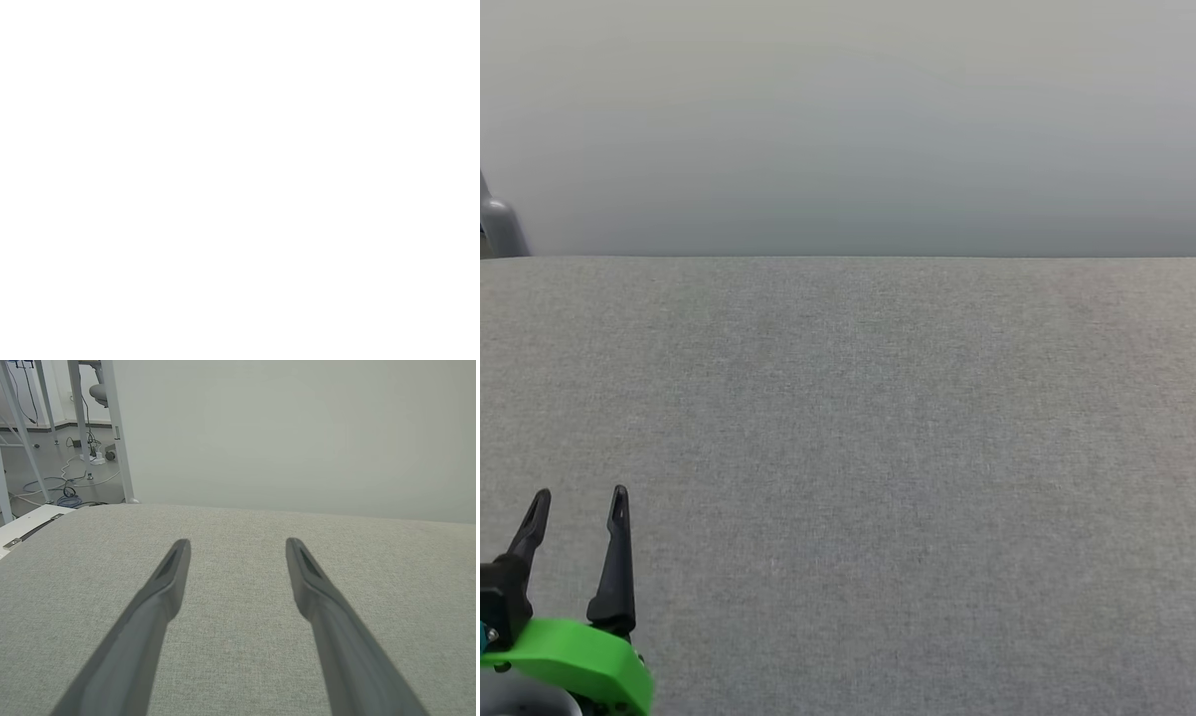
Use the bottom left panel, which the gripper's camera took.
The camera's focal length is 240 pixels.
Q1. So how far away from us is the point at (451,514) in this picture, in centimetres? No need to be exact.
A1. 71 cm

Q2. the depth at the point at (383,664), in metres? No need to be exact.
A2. 0.06 m

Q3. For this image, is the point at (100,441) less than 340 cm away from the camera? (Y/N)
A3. Y

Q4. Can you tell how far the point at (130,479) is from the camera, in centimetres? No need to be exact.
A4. 70 cm

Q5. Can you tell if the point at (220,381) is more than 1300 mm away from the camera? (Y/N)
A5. N

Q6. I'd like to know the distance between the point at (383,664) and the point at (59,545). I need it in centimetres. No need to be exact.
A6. 42 cm

